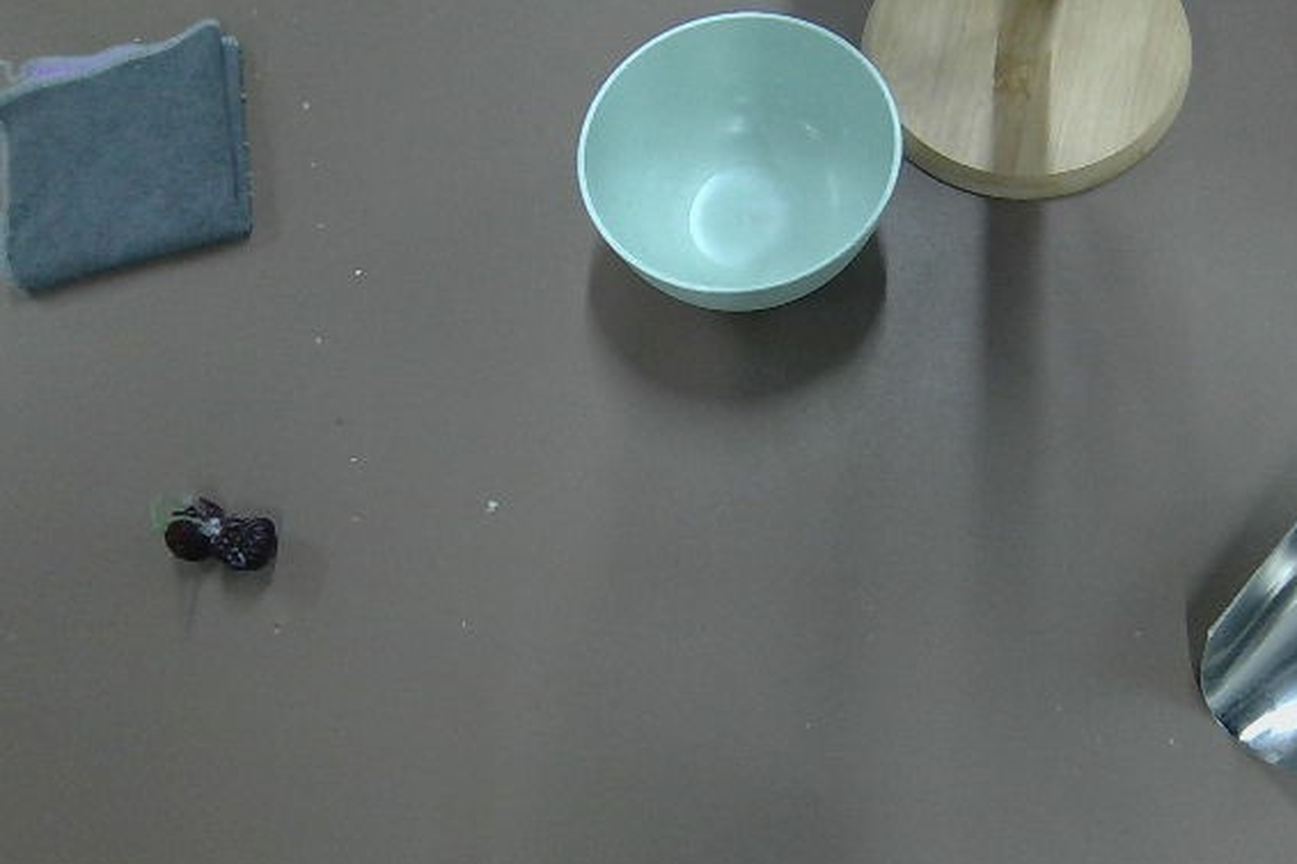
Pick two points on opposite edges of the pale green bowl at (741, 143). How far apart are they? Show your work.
Physical size: about 13.0 cm
Edges: (632, 265), (851, 46)
Size in the image = sqrt((851 - 632)^2 + (265 - 46)^2) = 310 px
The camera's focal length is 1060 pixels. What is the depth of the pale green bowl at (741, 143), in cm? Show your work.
Distance = focal length * physical size / size in the image = 1060 * 13.0 / 310 = 44.5 cm
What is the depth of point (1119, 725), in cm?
41.4
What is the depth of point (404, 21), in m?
0.543
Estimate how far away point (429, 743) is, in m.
0.439
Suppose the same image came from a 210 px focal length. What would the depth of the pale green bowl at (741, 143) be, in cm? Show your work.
Distance = focal length * physical size / size in the image = 210 * 13.0 / 310 = 8.8 cm
